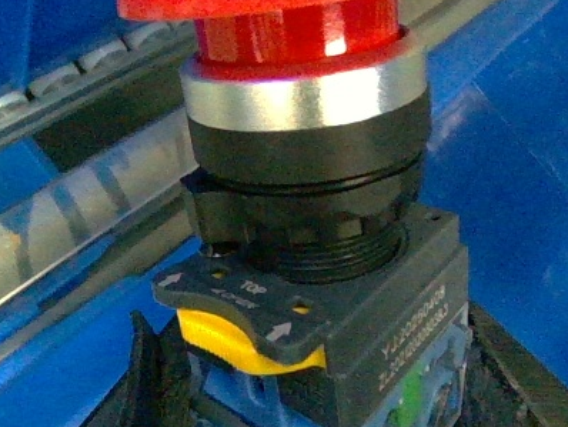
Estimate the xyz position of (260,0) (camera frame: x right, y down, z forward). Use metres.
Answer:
(-0.003, -0.023, 0.061)

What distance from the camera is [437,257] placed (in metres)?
0.08

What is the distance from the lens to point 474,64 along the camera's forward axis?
0.696 ft

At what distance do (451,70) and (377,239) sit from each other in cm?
15.2

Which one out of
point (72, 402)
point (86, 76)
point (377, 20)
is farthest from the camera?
point (86, 76)

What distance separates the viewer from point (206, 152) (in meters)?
0.07

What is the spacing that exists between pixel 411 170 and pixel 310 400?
3.2 centimetres

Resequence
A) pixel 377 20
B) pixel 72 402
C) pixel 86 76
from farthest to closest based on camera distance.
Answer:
pixel 86 76
pixel 72 402
pixel 377 20

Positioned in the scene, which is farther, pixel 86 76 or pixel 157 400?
pixel 86 76

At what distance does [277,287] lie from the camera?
75mm

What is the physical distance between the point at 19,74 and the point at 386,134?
11.52 inches

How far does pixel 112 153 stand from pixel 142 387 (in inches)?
10.42

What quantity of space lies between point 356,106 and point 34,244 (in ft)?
0.83

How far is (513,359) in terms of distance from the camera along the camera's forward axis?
0.263 feet

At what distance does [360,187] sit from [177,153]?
281 millimetres

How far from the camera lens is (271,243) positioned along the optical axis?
75 millimetres

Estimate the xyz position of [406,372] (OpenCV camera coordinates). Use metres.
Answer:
(0.017, 0.022, 0.080)

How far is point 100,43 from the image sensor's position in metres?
0.35

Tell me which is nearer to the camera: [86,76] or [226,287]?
[226,287]

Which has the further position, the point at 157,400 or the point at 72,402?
the point at 72,402

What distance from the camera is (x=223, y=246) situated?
82 millimetres

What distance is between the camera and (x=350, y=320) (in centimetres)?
6.9

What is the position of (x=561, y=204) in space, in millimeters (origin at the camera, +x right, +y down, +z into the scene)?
(230, -7, 468)
